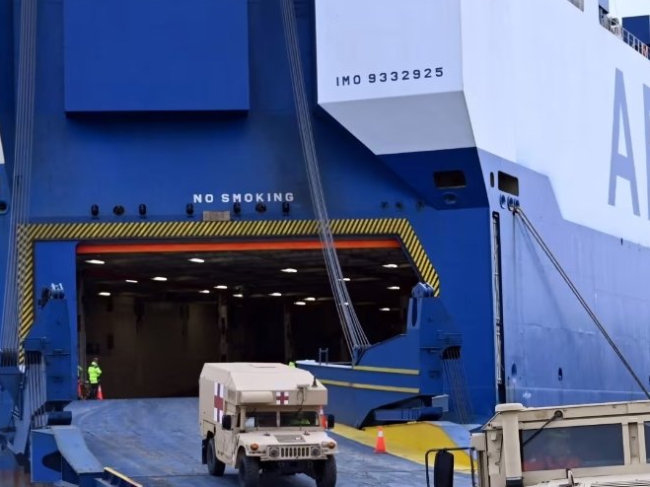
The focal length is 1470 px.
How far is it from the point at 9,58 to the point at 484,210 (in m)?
11.2

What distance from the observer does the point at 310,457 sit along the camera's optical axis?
81.4 ft

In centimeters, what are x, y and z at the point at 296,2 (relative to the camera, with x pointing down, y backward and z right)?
(-558, -3435, -64)

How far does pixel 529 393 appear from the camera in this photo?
3464 centimetres

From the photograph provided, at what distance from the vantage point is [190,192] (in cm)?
3323

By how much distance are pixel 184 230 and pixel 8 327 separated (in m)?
4.37

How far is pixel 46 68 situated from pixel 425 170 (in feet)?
28.8

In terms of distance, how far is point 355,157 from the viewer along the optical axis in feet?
111

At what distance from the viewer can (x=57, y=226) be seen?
3273 cm

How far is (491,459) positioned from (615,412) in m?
0.96

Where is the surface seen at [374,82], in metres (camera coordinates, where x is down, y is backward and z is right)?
(-3.52, -32.25, 1.09)

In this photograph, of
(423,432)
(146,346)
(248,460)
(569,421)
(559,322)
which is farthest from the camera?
(146,346)

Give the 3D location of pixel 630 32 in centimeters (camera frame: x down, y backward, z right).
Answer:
(-710, -4883, 1024)

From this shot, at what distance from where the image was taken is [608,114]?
42451 mm

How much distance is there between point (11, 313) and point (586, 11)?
18954 mm

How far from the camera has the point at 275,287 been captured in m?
44.5

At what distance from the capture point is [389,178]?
1324 inches

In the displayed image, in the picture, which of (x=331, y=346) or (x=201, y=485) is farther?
(x=331, y=346)

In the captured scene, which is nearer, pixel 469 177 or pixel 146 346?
pixel 469 177

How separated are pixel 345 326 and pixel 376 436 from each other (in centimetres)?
288

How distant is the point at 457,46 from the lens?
3220 centimetres

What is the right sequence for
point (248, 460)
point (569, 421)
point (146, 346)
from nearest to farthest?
point (569, 421) < point (248, 460) < point (146, 346)

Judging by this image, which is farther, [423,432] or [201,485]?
[423,432]
